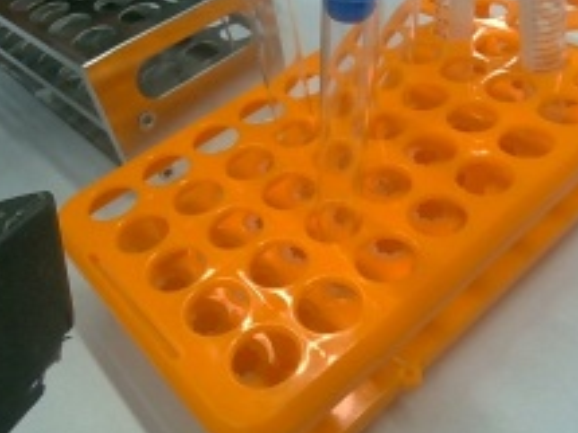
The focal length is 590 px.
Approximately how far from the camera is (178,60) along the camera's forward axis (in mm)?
272

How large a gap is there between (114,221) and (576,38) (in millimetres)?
194

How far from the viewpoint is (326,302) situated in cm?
16.5

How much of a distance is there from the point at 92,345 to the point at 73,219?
0.05 metres

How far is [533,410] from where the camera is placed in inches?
7.00

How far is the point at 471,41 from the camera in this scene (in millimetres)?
242

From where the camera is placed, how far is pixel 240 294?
0.561 ft

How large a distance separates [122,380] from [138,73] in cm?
13.0

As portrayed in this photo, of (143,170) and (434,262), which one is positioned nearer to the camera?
(434,262)

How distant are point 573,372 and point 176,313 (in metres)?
0.13

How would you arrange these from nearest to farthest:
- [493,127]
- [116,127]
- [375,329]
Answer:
[375,329], [493,127], [116,127]

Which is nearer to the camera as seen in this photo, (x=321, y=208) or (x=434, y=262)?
(x=434, y=262)

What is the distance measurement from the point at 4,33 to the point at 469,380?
0.29 metres

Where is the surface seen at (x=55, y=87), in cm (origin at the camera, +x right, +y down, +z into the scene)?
(-11.4, -6.3, 28.9)

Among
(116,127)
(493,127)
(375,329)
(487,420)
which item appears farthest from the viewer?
(116,127)

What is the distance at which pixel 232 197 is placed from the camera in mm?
198

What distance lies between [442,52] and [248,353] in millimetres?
153

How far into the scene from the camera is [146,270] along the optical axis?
0.596ft

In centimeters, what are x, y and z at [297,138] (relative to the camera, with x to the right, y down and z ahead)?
(0.3, -3.0, 22.4)

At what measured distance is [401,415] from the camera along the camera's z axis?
0.605 ft

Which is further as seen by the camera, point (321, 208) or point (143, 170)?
point (143, 170)

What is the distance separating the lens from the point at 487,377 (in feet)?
0.62

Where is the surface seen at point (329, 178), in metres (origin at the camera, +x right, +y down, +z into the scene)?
(0.013, -0.012, 0.191)
